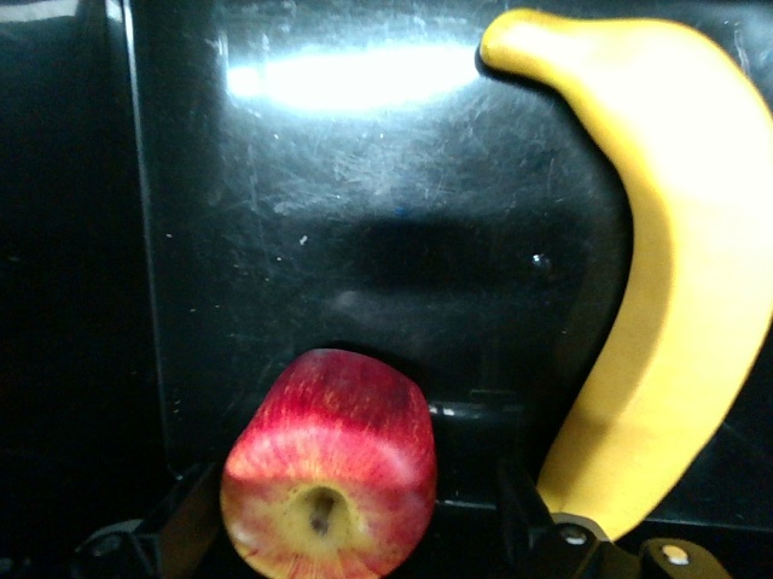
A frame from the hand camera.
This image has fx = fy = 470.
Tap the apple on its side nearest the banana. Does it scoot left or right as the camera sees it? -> Left.
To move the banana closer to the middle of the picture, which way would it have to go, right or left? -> Left.
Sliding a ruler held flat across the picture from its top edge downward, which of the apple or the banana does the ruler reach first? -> The banana.
